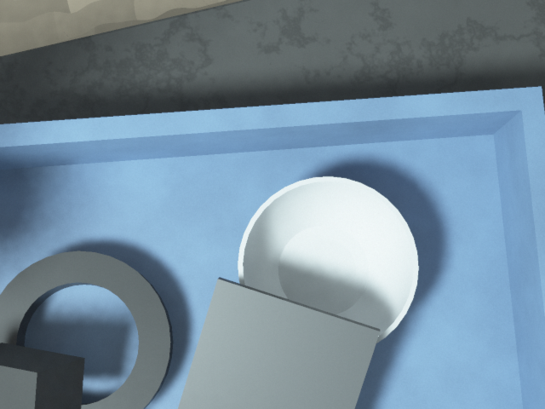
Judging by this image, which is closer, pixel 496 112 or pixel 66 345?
pixel 496 112

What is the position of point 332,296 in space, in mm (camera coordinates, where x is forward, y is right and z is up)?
(674, 39, -60)

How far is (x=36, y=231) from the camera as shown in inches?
26.75

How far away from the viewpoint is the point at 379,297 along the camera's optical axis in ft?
2.183

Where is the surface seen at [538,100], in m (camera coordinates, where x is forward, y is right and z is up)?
(0.626, 0.160, 0.063)

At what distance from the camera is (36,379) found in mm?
575

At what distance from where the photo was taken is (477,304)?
0.680m

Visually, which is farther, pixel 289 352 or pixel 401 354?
pixel 401 354

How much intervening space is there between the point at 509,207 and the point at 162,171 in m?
0.228

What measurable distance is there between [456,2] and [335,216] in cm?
17.2

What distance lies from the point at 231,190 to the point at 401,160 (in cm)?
11.5

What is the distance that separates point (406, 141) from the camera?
694 mm

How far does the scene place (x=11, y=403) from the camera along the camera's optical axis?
0.582 m

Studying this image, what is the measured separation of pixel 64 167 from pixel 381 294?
8.82 inches

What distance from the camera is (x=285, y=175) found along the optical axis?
2.259 ft

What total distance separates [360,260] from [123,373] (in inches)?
6.68

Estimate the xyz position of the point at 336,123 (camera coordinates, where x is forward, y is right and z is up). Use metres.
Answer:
(0.623, 0.039, 0.048)

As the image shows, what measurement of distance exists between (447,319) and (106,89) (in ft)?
0.895

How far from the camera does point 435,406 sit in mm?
671

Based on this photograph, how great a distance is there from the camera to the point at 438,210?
0.688 meters
